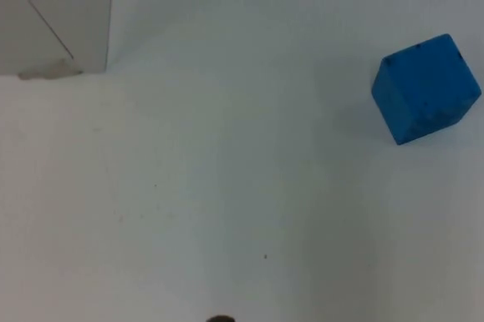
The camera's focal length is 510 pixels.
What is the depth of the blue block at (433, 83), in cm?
35.0
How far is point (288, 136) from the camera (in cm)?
39.3
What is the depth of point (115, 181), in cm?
39.2
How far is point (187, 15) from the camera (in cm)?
42.6
